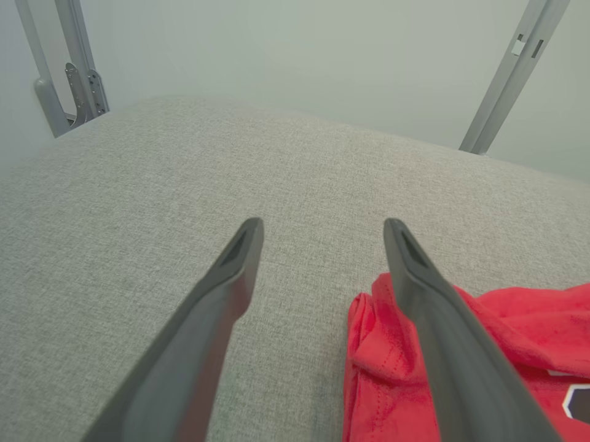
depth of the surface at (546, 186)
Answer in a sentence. Its depth is about 321 millimetres.
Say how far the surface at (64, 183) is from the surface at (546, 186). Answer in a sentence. It comes to 484 millimetres.
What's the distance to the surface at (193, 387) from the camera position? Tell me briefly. 63 millimetres from the camera.
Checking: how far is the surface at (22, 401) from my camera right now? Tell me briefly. About 146 millimetres.
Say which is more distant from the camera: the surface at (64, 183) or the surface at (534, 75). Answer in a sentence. The more distant is the surface at (534, 75).
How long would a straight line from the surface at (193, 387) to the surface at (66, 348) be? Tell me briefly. roughly 146 millimetres
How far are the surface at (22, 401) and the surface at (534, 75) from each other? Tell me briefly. Roughly 826 millimetres.
